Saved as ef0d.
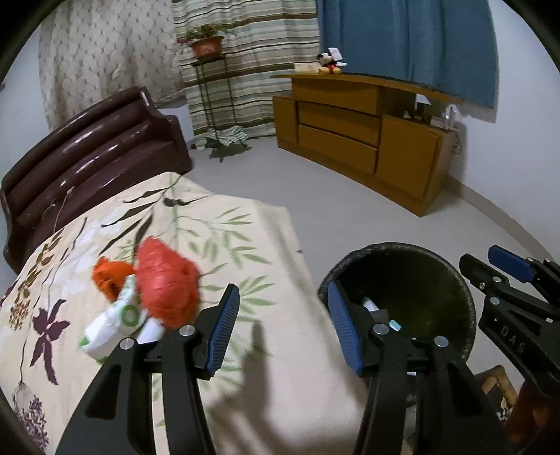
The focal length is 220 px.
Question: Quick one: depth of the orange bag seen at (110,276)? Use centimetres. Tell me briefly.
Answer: 14.3 centimeters from the camera.

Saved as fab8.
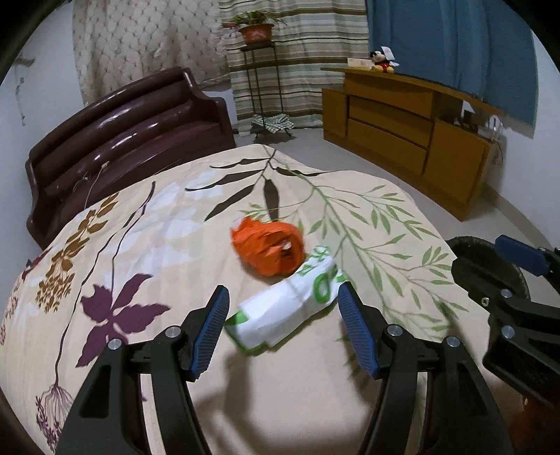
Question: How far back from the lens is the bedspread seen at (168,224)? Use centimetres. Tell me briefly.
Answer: Depth: 22.3 centimeters.

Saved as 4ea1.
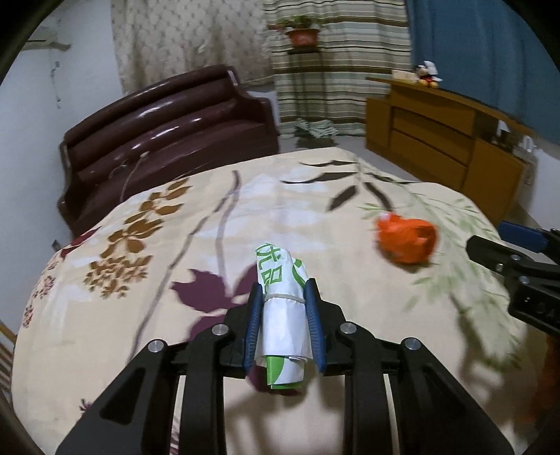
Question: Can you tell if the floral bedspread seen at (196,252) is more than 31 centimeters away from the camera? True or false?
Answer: false

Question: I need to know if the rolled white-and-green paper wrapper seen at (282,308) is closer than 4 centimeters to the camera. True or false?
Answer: false

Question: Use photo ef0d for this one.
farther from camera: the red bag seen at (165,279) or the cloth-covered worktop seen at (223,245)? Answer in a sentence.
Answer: The cloth-covered worktop sits farther back.

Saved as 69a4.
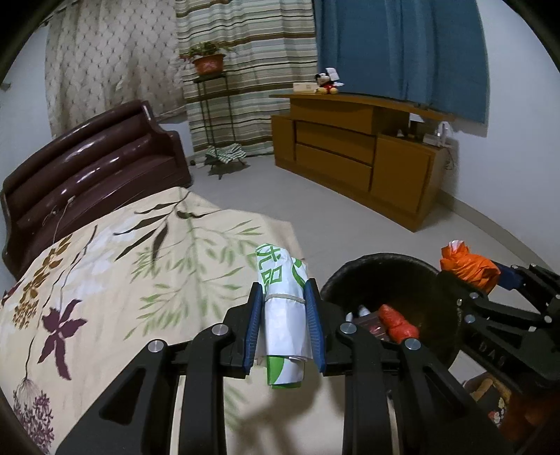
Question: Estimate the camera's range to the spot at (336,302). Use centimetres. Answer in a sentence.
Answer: I'd say 34.8 centimeters.

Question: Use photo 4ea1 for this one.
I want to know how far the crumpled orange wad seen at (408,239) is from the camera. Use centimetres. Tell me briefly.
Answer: Depth: 15.7 centimeters.

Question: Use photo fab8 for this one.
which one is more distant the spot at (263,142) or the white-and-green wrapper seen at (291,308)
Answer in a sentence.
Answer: The spot at (263,142) is the farther one.

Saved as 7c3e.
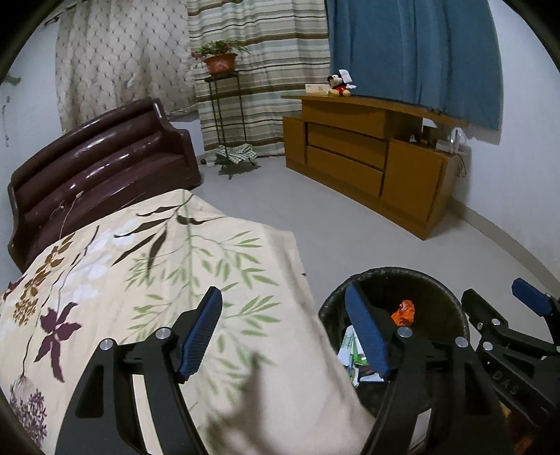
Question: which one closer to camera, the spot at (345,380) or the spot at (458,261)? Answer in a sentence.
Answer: It's the spot at (345,380).

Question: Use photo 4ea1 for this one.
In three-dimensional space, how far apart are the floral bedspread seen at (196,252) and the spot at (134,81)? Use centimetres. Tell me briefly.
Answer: Best guess: 239.3 centimeters.

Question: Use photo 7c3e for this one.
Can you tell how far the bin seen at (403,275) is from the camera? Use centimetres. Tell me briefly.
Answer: 32.4 centimeters, roughly.

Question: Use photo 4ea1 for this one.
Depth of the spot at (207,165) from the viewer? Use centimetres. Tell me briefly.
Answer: Close to 147.4 centimeters.

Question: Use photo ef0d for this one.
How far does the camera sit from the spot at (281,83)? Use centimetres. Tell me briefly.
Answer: Estimated at 166.6 centimeters.

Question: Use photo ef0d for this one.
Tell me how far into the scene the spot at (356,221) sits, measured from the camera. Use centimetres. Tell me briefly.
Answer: Roughly 108.1 centimeters from the viewpoint.

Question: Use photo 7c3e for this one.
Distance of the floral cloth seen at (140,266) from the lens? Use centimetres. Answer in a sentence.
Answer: Its depth is about 23.0 centimeters.

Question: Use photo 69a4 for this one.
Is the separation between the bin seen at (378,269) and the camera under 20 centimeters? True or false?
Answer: false

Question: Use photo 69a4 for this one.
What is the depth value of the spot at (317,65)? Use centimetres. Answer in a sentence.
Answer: The camera is 154.1 centimeters from the spot at (317,65).

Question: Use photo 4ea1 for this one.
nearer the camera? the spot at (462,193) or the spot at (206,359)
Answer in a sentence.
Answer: I'd say the spot at (206,359).

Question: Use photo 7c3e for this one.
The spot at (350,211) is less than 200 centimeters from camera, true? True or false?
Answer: true

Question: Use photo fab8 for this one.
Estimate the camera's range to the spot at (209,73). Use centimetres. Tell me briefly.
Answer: Maybe 165.4 centimeters.

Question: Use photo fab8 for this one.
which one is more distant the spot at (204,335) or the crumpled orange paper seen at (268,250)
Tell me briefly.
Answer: Looks like the crumpled orange paper seen at (268,250).

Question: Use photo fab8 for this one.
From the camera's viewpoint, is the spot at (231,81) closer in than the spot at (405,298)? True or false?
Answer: false

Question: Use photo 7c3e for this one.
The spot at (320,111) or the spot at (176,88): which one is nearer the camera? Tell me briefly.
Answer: The spot at (320,111).

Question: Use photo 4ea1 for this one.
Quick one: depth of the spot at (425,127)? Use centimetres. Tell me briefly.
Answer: 104.5 centimeters.

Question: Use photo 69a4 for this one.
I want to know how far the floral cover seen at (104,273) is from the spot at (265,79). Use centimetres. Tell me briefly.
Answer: approx 211.7 centimeters

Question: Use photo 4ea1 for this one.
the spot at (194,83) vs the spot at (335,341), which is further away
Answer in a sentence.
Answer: The farther one is the spot at (194,83).

